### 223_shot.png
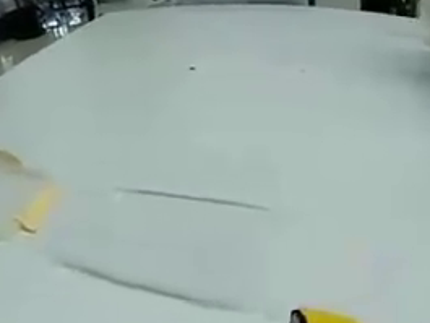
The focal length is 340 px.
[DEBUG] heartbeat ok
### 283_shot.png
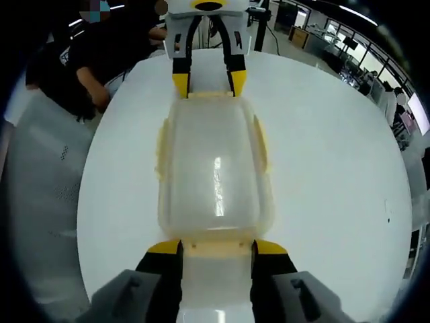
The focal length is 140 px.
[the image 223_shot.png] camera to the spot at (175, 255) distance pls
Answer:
approx. 0.283 meters
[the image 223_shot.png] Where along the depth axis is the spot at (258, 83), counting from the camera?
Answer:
approx. 0.548 meters
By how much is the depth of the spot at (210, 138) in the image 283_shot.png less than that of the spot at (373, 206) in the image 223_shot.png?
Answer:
0.155 meters
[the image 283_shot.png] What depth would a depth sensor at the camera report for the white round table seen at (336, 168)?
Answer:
approx. 0.152 meters
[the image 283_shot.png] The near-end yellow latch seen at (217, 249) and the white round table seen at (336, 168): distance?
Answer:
approx. 0.194 meters
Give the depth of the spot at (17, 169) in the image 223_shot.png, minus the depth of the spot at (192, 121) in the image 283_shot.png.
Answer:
0.210 meters
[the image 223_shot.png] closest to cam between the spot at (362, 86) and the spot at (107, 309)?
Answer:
the spot at (107, 309)
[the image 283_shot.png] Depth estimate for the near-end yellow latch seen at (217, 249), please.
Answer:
approx. 0.118 meters
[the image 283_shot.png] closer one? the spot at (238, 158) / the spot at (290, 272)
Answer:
the spot at (290, 272)
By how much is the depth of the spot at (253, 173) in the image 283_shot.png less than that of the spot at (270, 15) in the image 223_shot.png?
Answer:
0.797 meters
